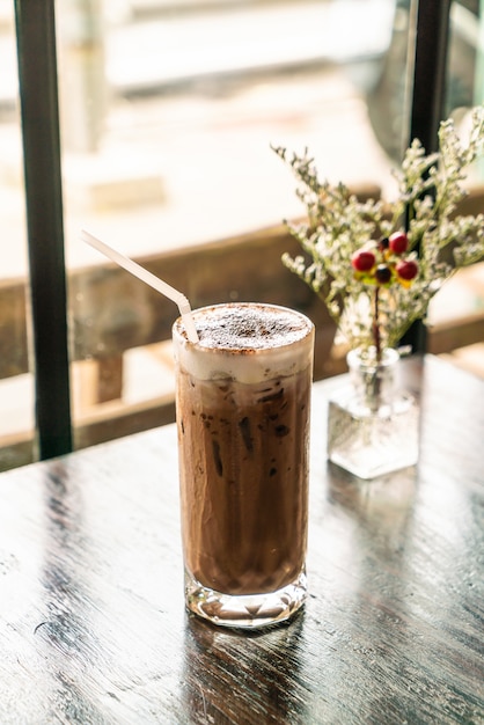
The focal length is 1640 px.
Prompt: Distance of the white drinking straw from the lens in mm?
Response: Looks like 798 millimeters.

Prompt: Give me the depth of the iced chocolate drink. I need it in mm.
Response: The camera is 790 millimeters from the iced chocolate drink.

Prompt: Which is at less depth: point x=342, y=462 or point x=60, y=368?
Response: Pretty sure it's point x=342, y=462.

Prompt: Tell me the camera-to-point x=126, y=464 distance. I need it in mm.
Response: Estimated at 986 millimeters.

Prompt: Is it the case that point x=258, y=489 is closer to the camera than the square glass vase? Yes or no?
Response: yes

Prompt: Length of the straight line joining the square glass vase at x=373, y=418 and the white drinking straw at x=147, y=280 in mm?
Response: It comes to 226 millimeters.

